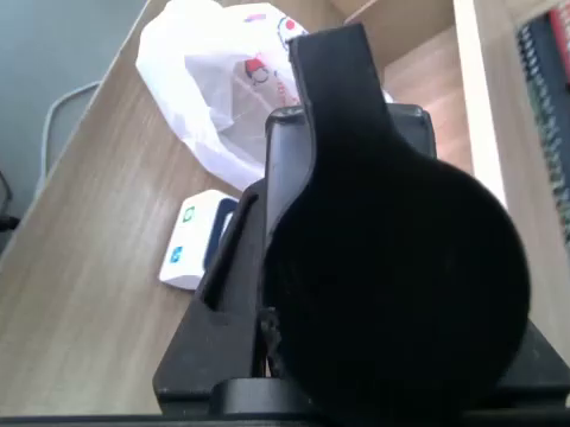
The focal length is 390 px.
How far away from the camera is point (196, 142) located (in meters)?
0.421

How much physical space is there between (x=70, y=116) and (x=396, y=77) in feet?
2.822

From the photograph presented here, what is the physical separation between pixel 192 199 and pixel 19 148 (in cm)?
79.5

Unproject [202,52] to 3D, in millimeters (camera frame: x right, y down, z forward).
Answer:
(-97, -191, 463)

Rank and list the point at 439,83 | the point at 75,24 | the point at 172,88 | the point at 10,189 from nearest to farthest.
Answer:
the point at 172,88 → the point at 439,83 → the point at 10,189 → the point at 75,24

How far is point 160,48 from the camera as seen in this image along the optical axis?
15.35 inches

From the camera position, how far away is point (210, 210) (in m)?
0.386

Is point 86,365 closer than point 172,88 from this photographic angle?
Yes

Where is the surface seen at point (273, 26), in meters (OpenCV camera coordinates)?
(-0.013, -0.222, 0.460)

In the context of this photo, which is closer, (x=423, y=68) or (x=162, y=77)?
(x=162, y=77)

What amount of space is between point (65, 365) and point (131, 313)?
0.064 meters

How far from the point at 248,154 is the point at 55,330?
0.292 meters

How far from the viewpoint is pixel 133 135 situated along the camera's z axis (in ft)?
1.320

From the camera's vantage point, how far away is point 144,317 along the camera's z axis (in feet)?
1.194

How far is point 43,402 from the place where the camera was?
0.967 ft

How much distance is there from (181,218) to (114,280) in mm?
88

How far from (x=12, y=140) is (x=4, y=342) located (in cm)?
85.2

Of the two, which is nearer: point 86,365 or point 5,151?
point 86,365

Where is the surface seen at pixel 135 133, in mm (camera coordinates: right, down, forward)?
(-153, -83, 405)

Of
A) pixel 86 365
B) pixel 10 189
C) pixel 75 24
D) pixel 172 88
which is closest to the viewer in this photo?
pixel 86 365

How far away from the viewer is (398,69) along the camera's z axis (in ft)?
2.691

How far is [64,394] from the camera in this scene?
1.001 ft

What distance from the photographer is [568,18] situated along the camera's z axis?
68.1 cm
